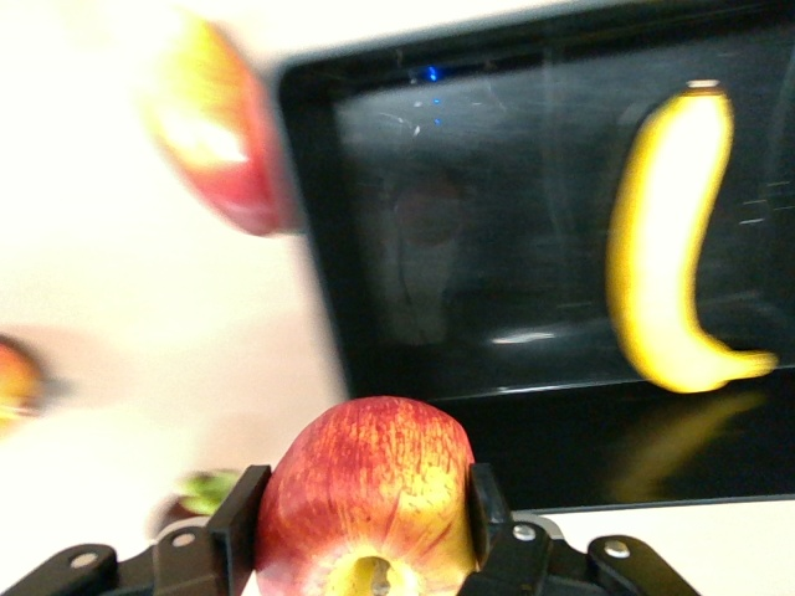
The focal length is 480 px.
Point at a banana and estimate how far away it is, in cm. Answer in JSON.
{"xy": [680, 149], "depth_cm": 24.3}
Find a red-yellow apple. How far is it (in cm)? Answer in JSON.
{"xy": [363, 509], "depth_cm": 12.1}
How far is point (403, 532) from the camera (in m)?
0.121
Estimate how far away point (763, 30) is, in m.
0.242
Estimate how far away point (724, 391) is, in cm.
31.3
